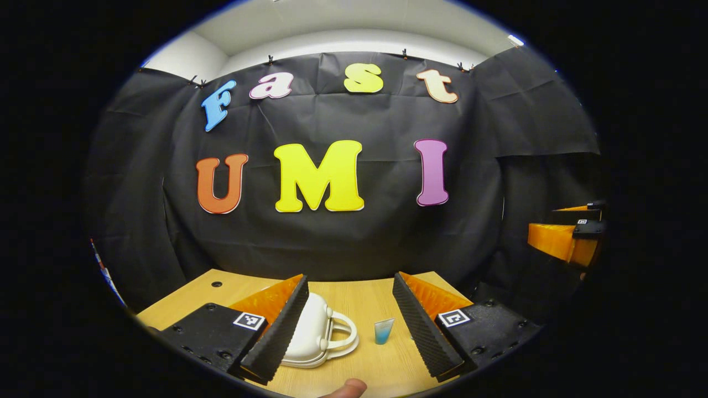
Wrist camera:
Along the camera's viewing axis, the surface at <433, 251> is 68.5 cm out.
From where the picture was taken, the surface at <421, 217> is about 66.3 cm away.
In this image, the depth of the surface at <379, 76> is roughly 61.1 cm.
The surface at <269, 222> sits 60.8 cm from the camera.
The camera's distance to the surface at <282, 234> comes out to 61.7 cm.
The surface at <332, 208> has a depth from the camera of 62.9 cm.
